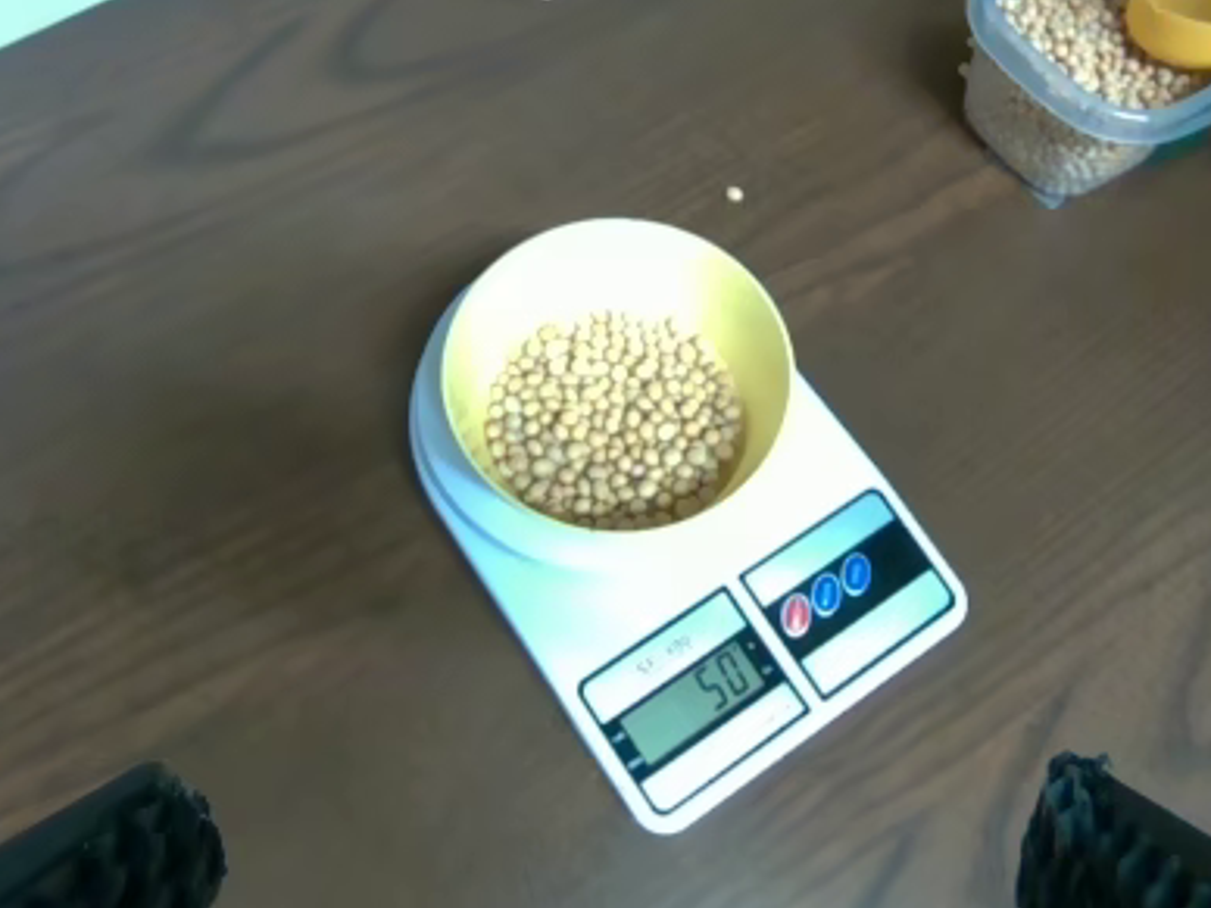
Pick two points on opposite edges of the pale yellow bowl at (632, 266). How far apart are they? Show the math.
Actual size ≈ 11.9 cm
Edge pixels: (446, 343), (783, 410)
Size in pixels = sqrt((783 - 446)^2 + (410 - 343)^2) = 344 px
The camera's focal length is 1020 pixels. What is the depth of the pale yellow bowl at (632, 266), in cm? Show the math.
Distance = focal length * actual size / size in pixels = 1020 * 11.9 / 344 = 35.3 cm
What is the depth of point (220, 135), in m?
0.477
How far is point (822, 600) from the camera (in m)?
0.385
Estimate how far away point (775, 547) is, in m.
0.389
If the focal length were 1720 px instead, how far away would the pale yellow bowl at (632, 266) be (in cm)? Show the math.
Distance = focal length * actual size / size in pixels = 1720 * 11.9 / 344 = 59.5 cm
